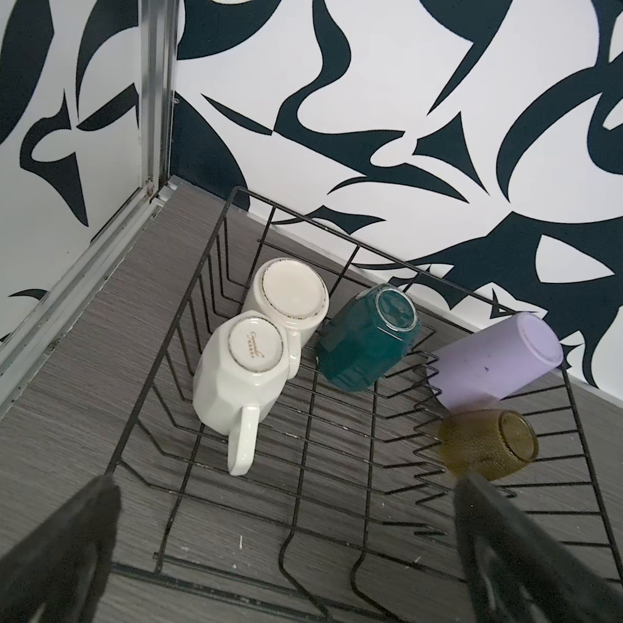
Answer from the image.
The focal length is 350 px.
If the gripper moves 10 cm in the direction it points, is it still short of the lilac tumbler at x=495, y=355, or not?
yep

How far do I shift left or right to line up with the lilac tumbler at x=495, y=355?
right by 23.7 cm

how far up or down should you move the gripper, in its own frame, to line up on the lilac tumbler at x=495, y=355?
down by 13.5 cm

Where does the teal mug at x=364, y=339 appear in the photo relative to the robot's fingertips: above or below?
above

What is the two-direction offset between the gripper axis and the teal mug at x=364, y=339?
right by 8.3 cm / down by 9.9 cm

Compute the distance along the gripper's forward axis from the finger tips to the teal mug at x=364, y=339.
about 22.7 cm

